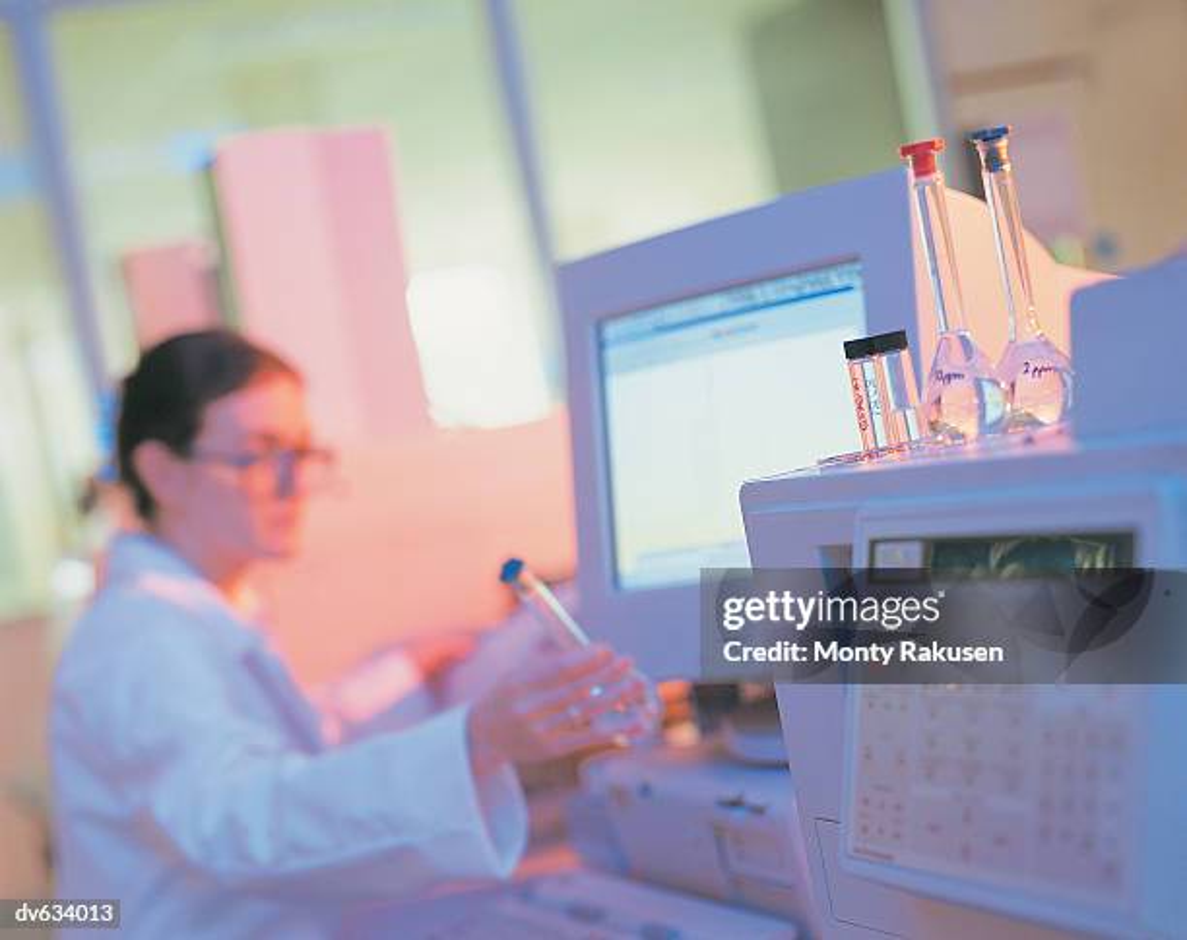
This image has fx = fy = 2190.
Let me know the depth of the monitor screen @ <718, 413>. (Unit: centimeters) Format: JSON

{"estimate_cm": 179.4}

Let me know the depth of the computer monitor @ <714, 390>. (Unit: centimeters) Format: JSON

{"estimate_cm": 179.7}

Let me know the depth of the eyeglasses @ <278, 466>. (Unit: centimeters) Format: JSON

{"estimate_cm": 216.6}

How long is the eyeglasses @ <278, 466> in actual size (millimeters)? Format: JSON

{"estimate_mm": 143}

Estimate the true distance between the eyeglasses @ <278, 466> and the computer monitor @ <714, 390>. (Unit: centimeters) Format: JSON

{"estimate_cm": 55.6}

